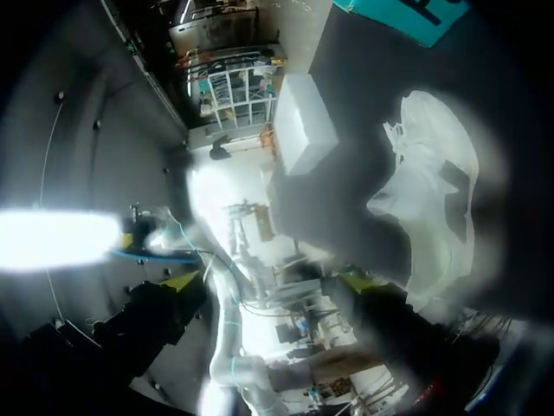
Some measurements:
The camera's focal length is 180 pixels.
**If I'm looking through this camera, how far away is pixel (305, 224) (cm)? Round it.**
~109 cm.

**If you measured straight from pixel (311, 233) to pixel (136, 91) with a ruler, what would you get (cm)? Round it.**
~399 cm.

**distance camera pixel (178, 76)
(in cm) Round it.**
~332 cm.

